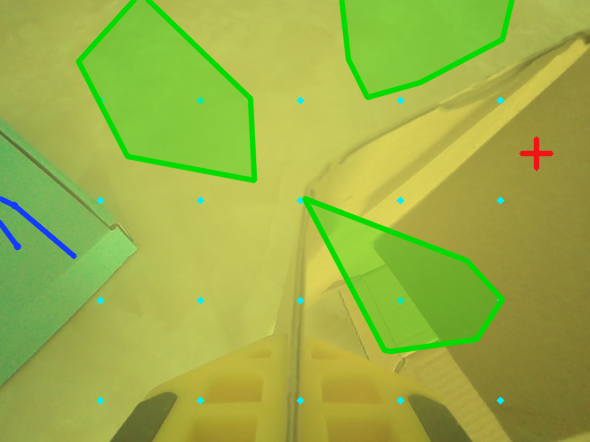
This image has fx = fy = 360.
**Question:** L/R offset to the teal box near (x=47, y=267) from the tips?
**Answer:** Just about 10.9 cm to the left.

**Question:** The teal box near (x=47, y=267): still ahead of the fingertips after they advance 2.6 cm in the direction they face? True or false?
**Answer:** True

